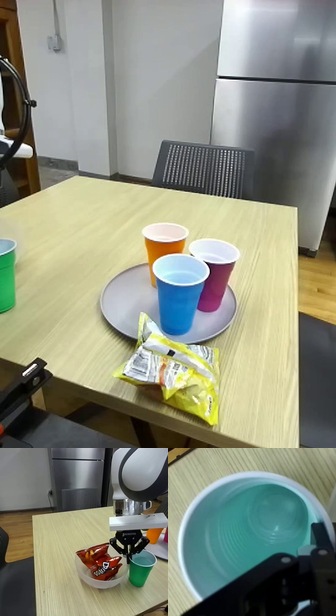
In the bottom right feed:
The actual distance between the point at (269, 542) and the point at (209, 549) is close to 75 millimetres.
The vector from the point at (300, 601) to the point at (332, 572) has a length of 31 millimetres.
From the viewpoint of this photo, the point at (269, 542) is 263 millimetres away.
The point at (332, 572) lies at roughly 103 millimetres from the camera.
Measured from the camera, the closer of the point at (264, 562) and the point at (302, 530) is the point at (264, 562).
